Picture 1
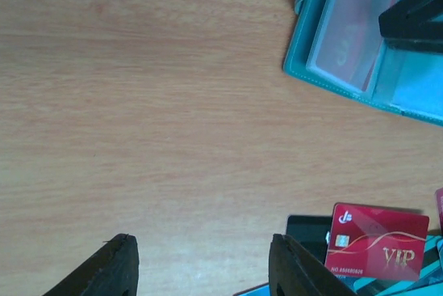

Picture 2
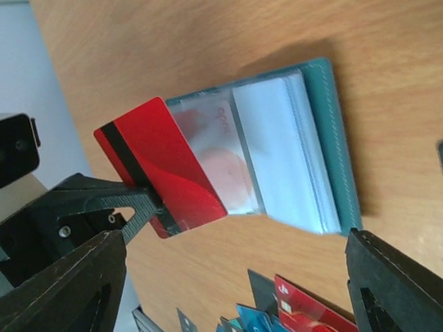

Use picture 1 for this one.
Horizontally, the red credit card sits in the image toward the right.
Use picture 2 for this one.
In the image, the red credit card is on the left.
